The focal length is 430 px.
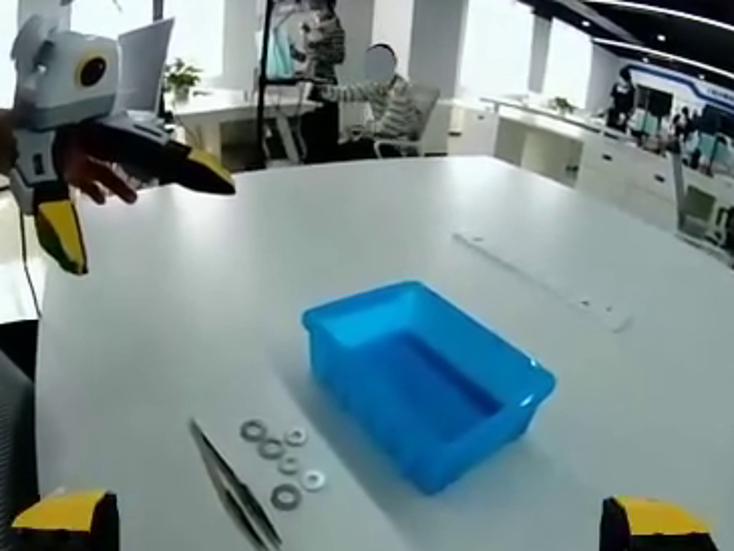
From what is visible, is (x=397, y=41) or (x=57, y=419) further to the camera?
(x=397, y=41)

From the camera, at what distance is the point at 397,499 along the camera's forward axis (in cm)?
24.2

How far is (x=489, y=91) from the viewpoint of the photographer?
474.8 centimetres

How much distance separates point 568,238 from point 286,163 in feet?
6.868

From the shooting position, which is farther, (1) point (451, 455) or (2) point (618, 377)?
(2) point (618, 377)

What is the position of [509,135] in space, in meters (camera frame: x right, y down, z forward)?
(1.119, -1.118, 3.103)

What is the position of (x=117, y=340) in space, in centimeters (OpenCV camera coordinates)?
(-23.9, 5.8, 35.4)

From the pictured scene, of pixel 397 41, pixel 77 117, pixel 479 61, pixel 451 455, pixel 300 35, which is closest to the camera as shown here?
pixel 451 455

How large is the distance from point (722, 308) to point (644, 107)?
16.294ft

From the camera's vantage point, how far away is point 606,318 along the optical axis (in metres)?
0.465

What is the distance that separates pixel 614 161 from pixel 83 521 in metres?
2.819

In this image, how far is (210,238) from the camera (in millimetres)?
570

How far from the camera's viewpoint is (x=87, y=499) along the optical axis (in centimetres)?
8.2

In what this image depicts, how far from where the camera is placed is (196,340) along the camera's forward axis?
36.8 cm

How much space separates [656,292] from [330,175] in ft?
2.206

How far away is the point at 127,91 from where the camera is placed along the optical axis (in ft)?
2.697

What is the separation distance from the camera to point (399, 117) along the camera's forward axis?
2.277 meters

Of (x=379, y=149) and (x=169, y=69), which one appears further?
(x=169, y=69)

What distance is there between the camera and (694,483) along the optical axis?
242 millimetres

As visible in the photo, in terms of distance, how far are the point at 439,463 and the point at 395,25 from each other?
4570 mm

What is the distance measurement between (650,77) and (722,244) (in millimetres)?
4735

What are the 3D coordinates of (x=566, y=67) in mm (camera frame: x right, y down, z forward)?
(2803, -3016, 5058)

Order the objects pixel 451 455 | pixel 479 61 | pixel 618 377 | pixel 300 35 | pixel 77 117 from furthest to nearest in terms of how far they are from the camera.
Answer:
pixel 479 61 > pixel 300 35 > pixel 618 377 > pixel 77 117 > pixel 451 455
